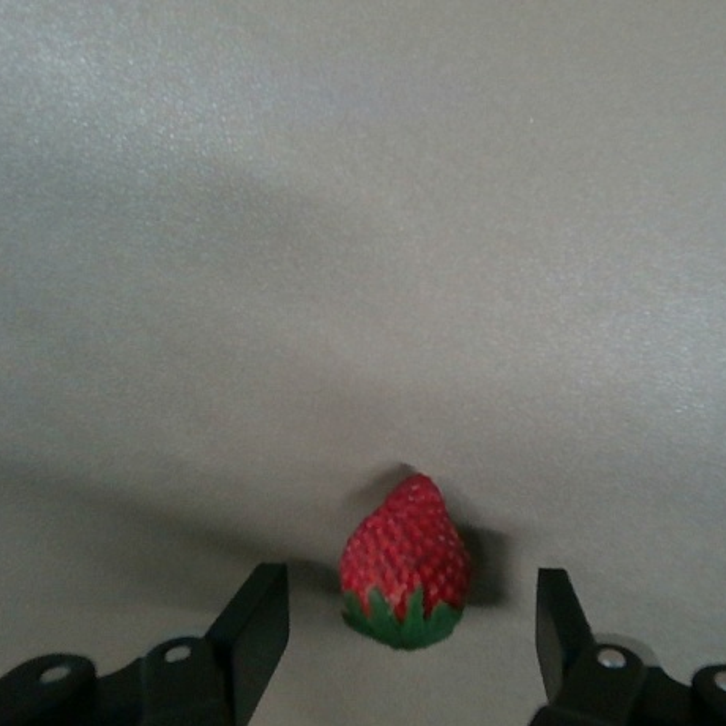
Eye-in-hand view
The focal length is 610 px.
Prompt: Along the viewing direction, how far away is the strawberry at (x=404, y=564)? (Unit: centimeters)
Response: I'd say 13.9 cm.

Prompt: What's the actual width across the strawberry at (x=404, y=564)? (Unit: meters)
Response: 0.032 m or so.

